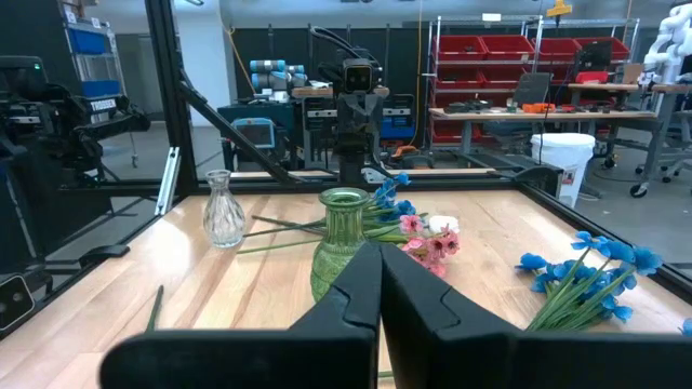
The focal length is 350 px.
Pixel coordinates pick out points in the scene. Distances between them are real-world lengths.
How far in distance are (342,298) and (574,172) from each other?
3145 mm

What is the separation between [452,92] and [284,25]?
236.9cm

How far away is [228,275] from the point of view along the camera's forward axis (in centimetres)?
45.3

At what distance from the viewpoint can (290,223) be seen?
0.605 m

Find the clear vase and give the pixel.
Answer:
(222,211)

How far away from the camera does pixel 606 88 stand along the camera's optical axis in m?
3.426

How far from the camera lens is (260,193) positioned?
76.0 cm

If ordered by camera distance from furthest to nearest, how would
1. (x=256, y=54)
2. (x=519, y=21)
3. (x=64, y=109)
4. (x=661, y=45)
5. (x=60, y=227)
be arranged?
(x=256, y=54) → (x=519, y=21) → (x=661, y=45) → (x=60, y=227) → (x=64, y=109)

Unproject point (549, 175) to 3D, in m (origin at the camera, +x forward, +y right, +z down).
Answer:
(0.754, 0.438, -0.045)

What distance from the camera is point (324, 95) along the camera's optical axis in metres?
2.704

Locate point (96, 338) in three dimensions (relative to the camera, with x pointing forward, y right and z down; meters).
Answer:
(0.343, -0.249, 0.141)

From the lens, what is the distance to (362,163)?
744 mm

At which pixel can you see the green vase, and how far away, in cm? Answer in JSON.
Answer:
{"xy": [345, 243], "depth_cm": 33.4}

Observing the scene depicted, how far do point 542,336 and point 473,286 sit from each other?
0.414 metres

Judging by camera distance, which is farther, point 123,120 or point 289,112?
point 289,112

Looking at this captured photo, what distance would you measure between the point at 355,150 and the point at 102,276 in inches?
18.88

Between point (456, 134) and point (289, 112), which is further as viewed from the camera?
point (456, 134)

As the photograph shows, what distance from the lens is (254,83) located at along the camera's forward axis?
2.720 meters

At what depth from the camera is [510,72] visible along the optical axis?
4076 millimetres
